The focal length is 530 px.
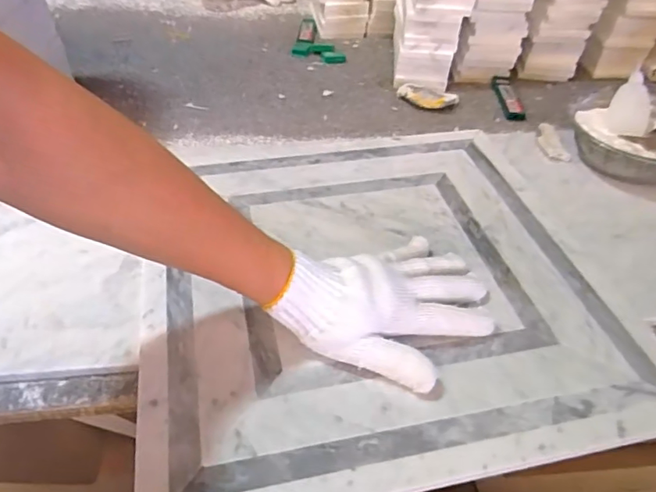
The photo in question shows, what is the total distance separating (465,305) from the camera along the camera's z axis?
1.386 ft

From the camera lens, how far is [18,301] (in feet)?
1.459

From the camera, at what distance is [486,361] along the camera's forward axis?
40.1 cm

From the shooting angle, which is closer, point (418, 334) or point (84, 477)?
point (418, 334)

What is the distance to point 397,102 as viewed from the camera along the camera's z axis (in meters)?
0.736

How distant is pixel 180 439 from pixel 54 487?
661 mm

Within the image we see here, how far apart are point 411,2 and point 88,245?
1.668ft

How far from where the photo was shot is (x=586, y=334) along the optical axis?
42.3 centimetres

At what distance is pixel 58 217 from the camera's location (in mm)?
299

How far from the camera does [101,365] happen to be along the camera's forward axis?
0.396 m

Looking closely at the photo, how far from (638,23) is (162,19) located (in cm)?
76.9

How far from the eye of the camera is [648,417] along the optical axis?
37.0cm

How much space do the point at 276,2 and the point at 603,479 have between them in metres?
1.094

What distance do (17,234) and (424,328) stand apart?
0.388m

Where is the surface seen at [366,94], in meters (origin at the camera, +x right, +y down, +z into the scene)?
(0.055, -0.216, 0.755)

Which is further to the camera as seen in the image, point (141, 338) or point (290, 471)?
point (141, 338)

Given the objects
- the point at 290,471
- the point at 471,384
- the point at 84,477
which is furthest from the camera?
the point at 84,477

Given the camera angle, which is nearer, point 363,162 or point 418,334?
point 418,334

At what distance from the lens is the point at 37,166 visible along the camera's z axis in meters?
0.262

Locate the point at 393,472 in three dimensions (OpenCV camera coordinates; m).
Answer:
(0.042, 0.143, 0.335)

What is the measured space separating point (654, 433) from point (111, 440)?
2.974 ft

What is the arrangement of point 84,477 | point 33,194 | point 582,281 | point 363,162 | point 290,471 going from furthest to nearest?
point 84,477 → point 363,162 → point 582,281 → point 290,471 → point 33,194

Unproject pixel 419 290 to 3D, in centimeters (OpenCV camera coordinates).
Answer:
(7.2, 3.4, 41.2)
